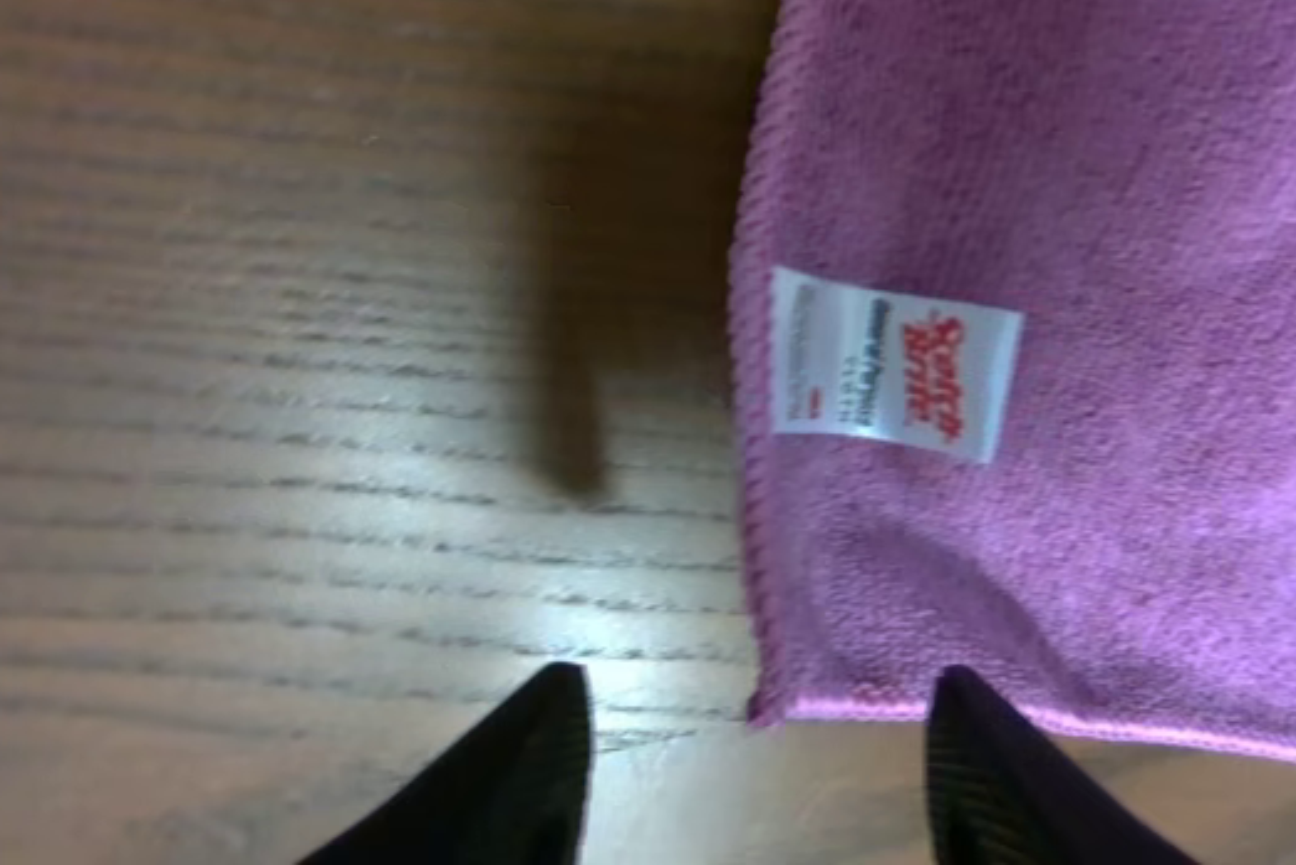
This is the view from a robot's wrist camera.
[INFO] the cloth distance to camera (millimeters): 105
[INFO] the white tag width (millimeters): 20
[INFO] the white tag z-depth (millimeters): 109
